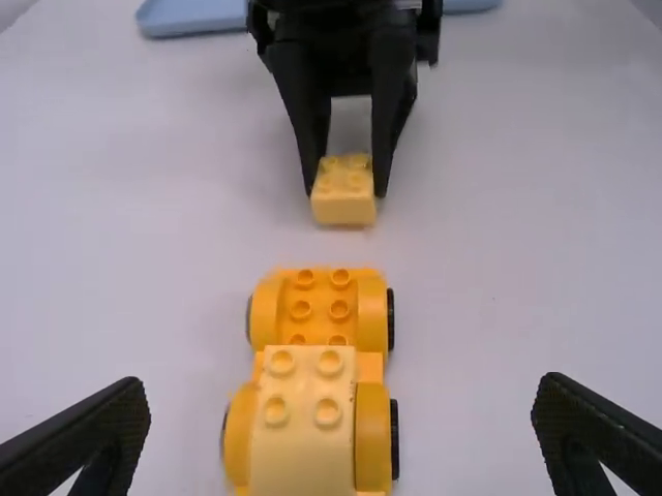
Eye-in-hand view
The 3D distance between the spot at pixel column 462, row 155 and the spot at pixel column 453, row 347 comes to 5.4 inches.
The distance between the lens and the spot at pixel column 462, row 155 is 10.3 inches.
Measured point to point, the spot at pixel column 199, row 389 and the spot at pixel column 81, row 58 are 15.3 inches apart.
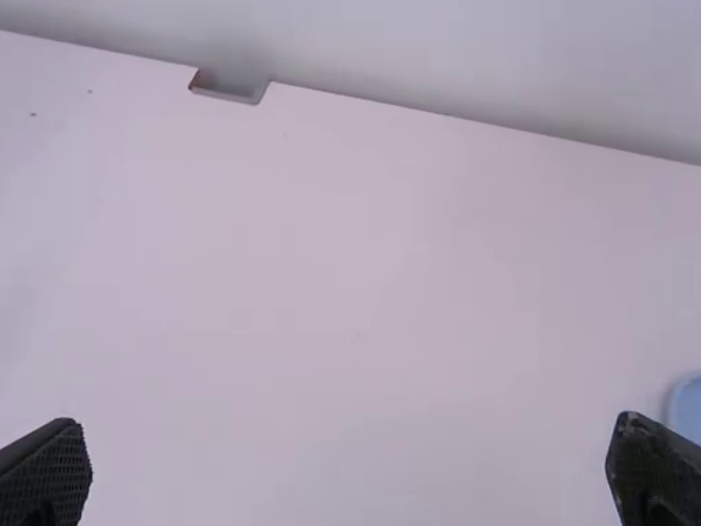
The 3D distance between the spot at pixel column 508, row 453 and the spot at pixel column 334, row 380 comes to 4.2 inches.
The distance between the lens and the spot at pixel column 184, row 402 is 12.5 inches.
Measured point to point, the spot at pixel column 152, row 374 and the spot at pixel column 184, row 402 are 1.1 inches apart.
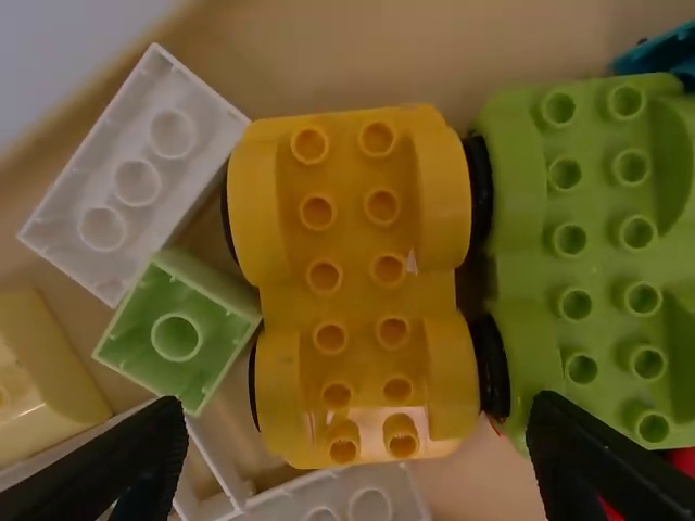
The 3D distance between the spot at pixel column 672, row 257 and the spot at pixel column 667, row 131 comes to 1.2 inches.
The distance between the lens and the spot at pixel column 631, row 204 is 4.1 inches.
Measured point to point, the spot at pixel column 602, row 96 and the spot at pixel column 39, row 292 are 6.7 inches apart.
